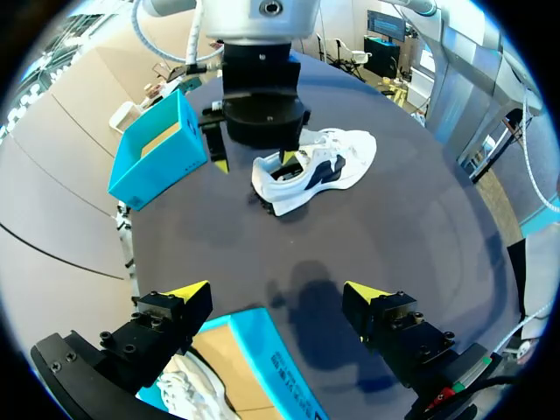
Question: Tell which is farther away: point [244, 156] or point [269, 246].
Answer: point [244, 156]

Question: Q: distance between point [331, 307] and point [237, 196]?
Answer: 30.9 cm

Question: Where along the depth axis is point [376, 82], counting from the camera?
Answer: 170.4 cm

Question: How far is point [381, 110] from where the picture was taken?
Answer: 45.1 cm

